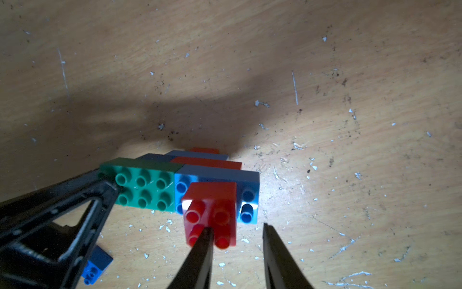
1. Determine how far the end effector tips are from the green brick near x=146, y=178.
Around 7.3 centimeters to the green brick near x=146, y=178.
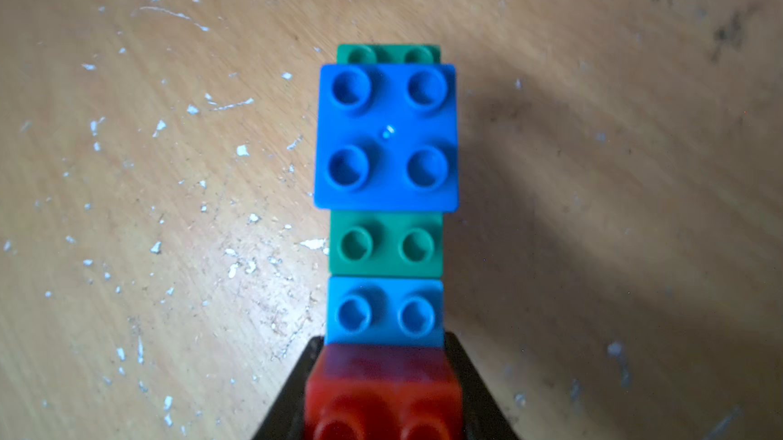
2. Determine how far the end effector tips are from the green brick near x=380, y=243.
Around 3.9 centimeters to the green brick near x=380, y=243.
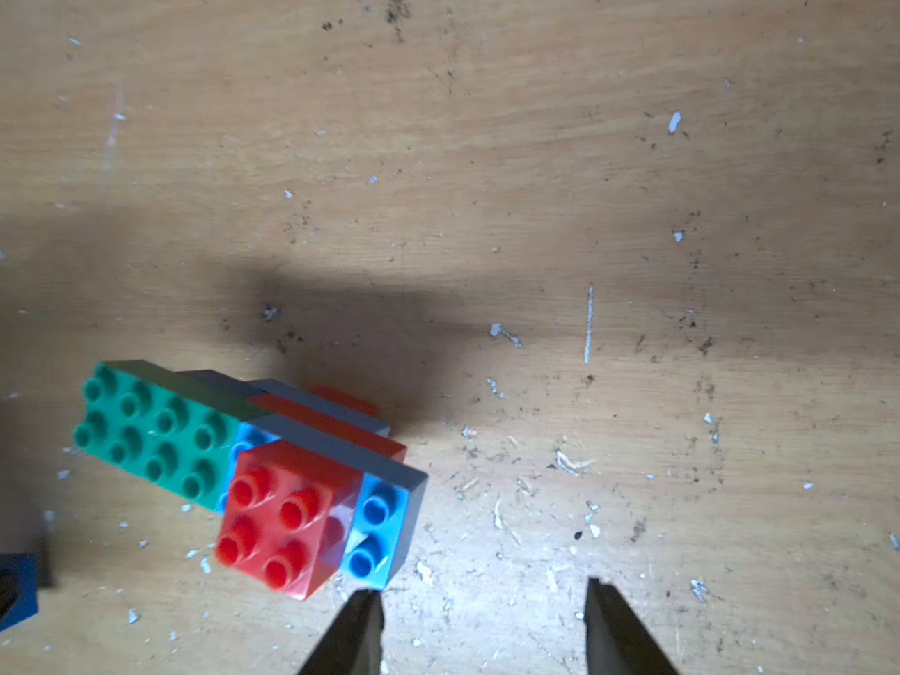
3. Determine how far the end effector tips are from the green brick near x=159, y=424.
Around 12.5 centimeters to the green brick near x=159, y=424.
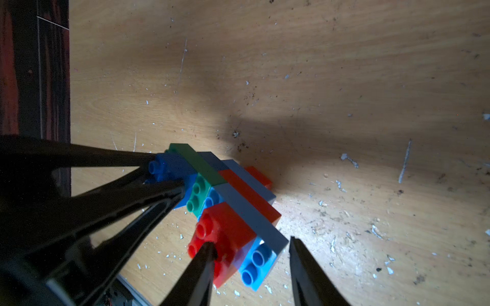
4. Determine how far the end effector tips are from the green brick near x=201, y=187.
Around 5.3 centimeters to the green brick near x=201, y=187.
